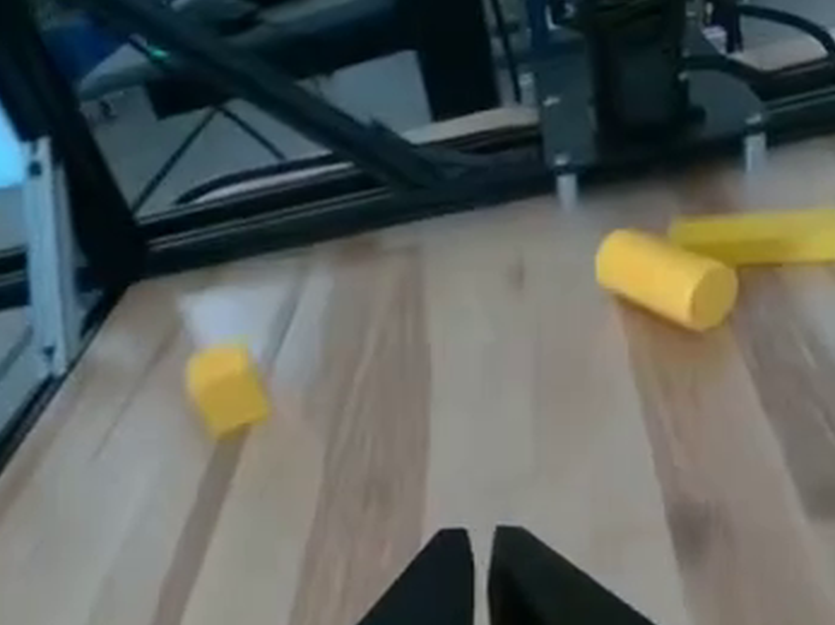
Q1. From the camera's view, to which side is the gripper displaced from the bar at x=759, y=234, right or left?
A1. left

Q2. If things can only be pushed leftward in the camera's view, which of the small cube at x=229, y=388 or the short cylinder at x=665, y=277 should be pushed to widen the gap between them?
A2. the small cube

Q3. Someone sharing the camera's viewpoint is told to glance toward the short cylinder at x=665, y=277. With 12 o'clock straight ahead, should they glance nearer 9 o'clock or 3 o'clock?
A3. 3 o'clock

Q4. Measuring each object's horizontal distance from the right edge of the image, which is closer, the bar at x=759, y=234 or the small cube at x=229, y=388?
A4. the bar

